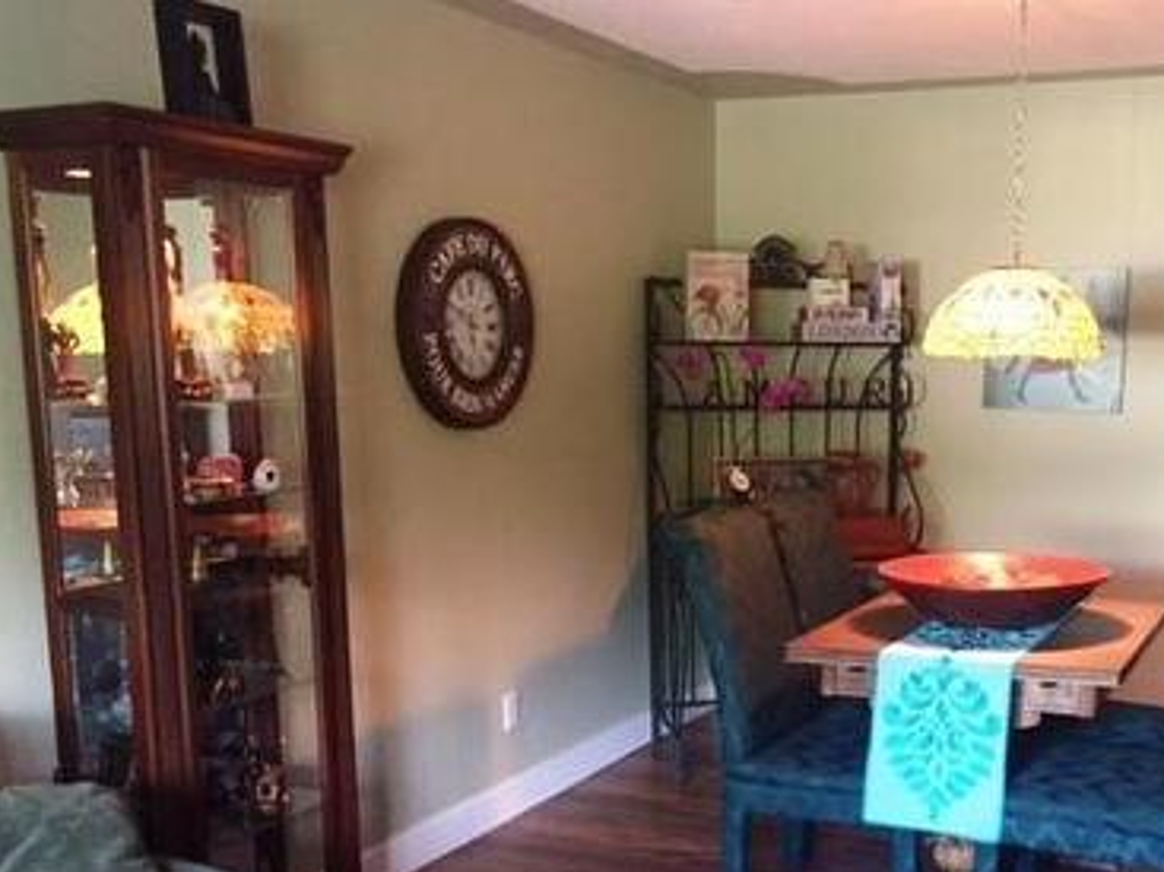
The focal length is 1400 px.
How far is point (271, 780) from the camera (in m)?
3.065
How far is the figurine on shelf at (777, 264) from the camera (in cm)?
493.8
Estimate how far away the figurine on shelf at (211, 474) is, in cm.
285.9
